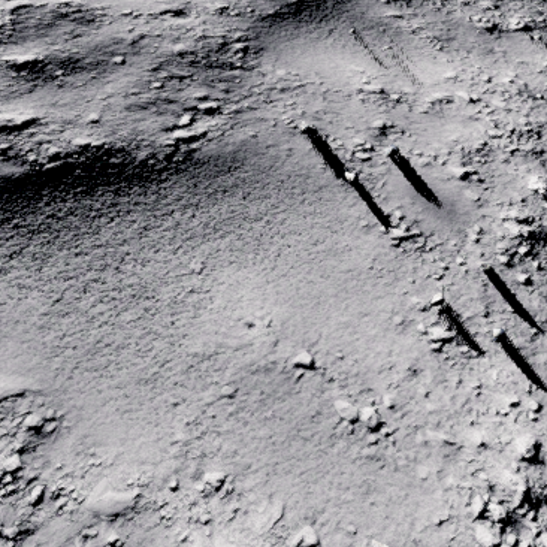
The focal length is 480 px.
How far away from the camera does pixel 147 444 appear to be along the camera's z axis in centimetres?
103

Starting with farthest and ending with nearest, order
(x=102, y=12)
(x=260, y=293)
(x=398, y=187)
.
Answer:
(x=102, y=12), (x=398, y=187), (x=260, y=293)

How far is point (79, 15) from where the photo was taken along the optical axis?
2.20 m

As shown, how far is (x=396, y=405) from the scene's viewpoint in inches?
45.5

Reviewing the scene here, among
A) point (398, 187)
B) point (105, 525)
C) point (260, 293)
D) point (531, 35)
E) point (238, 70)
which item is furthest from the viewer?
point (531, 35)

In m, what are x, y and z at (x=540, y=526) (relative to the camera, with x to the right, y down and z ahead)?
(0.56, 0.53, 1.02)

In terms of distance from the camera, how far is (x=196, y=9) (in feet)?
7.80

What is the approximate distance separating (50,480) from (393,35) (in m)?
2.45

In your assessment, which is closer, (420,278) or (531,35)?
(420,278)

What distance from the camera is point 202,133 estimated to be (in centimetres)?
175

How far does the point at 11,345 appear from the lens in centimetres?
113

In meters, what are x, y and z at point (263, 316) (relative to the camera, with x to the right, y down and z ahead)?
(-0.03, 0.11, 1.27)

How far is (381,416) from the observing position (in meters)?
1.13

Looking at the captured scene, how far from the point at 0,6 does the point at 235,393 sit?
2.17 meters

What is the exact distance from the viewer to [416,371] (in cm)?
122

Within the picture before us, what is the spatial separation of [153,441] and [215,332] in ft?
1.02

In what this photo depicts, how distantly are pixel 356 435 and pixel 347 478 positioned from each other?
101 mm

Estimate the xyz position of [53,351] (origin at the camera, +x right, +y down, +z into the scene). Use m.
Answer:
(-0.54, 0.19, 1.13)

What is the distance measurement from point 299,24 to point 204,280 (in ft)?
5.56

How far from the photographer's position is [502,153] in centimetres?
189

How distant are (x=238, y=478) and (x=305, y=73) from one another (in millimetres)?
1721

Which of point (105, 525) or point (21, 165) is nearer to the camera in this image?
point (105, 525)
